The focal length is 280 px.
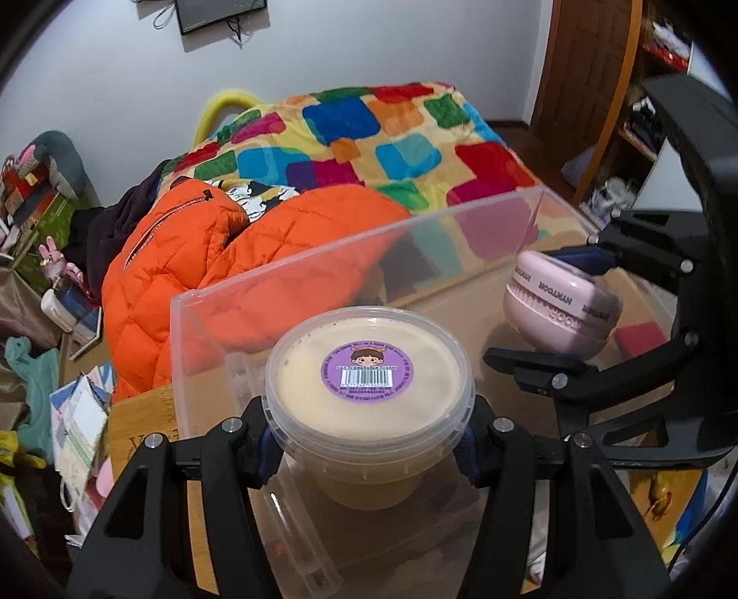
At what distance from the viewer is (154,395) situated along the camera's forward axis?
0.159 metres

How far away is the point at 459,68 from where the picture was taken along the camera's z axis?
1.293 meters

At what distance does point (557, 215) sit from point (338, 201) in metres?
0.223

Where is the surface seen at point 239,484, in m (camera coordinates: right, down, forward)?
(-0.032, 0.046, 0.053)

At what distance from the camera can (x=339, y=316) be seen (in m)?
0.106

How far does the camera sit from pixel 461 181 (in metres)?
0.480

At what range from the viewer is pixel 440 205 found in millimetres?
482

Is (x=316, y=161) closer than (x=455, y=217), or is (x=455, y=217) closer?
(x=455, y=217)

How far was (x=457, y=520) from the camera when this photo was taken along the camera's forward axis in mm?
113

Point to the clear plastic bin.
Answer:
[324, 257]

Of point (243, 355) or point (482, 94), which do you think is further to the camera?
point (482, 94)

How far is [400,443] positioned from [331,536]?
107mm

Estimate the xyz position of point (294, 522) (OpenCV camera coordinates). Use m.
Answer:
(-0.040, 0.120, 0.112)

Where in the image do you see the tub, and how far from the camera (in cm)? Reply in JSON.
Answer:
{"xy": [369, 392], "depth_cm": 7.7}

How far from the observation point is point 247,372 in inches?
6.32

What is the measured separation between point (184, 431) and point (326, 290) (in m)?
0.101

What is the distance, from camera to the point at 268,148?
1.708 ft

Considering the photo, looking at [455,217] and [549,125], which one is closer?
[455,217]

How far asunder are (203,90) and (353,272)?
1460 millimetres
